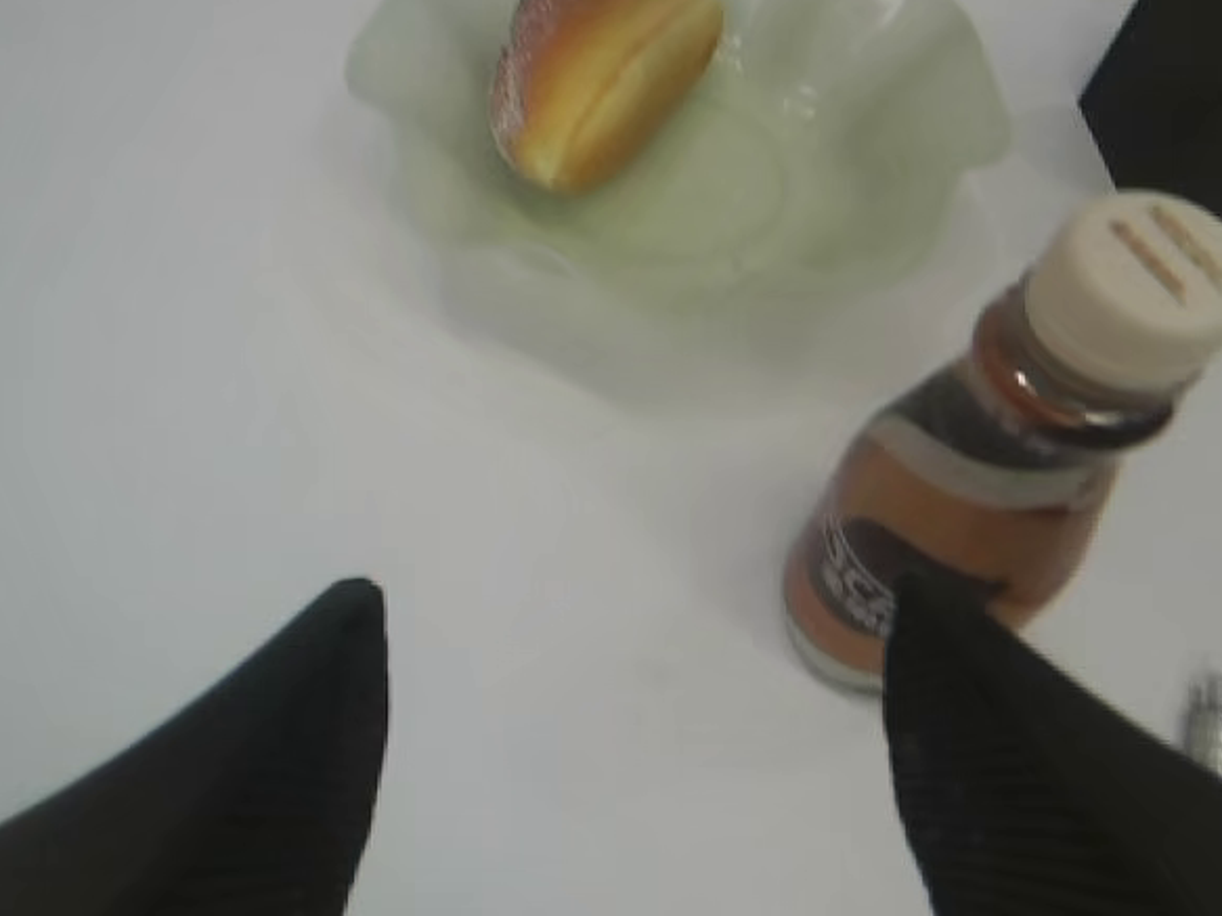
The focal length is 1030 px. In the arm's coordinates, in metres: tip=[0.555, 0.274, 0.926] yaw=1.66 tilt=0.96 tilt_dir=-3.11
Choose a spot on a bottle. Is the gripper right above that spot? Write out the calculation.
Bottle: at (973, 485)
Where the gripper would land: (567, 880)
Gap right in the picture: about 0.072 m
Gap up in the picture: about 0.056 m
Picture right, in the arm's axes = (cos(yaw), sin(yaw)) = (cos(1.66), sin(1.66)) = (-0.089, 0.996)
Picture up, in the arm's axes = (-sin(yaw), cos(yaw)) = (-0.996, -0.089)
Move = gap right * picture right + gap up * picture up = 0.072 * (-0.089, 0.996) + 0.056 * (-0.996, -0.089) = (-0.062, 0.067) m
Goal = tip + move = (0.555, 0.274) + (-0.062, 0.067) = (0.493, 0.341) m
Distance to move = sqrt((-0.062)^2 + 0.067^2) = 0.091 m
Lined up (within 0.02 m)? 0.091 >= 0.02, so no
